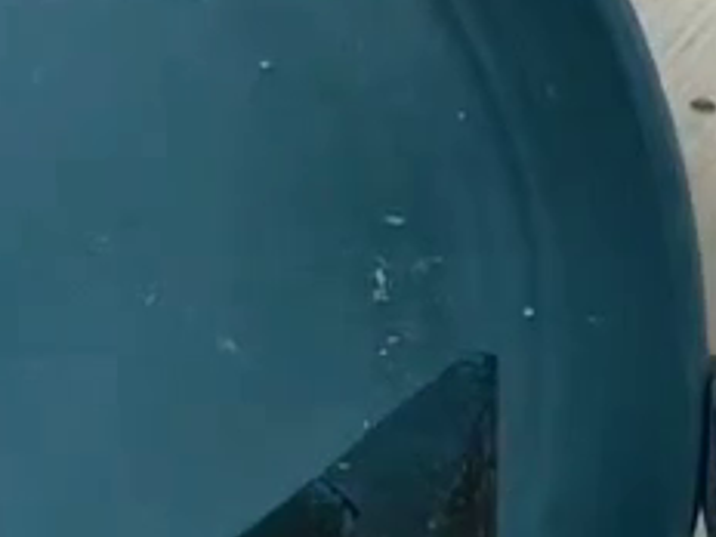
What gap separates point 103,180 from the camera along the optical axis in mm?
140

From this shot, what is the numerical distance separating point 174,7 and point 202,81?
0.033ft

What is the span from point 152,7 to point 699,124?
7.2 cm

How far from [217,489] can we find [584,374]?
0.178ft

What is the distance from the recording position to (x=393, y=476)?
0.08 meters

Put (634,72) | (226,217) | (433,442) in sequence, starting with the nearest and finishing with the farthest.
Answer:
(433,442), (634,72), (226,217)

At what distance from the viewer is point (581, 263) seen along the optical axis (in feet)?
0.40

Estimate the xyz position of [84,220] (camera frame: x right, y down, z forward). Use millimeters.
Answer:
(-36, -7, 142)

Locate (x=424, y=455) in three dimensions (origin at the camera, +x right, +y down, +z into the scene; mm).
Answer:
(5, 15, 79)

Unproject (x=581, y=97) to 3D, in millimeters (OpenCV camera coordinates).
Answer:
(27, -21, 118)

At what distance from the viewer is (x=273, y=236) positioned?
0.442ft

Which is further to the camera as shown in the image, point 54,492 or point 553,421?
point 54,492

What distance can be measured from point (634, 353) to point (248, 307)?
0.05 m

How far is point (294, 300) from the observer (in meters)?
0.14

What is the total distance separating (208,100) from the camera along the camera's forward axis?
0.438ft

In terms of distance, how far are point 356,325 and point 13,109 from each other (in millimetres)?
55

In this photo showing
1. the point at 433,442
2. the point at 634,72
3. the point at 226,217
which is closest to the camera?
the point at 433,442

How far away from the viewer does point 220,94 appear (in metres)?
0.13

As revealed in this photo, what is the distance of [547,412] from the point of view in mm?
125

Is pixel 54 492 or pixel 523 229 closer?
pixel 523 229

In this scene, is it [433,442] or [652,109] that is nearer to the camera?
[433,442]

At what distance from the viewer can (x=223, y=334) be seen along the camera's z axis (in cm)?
14.0

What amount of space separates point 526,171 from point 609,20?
2.1 cm
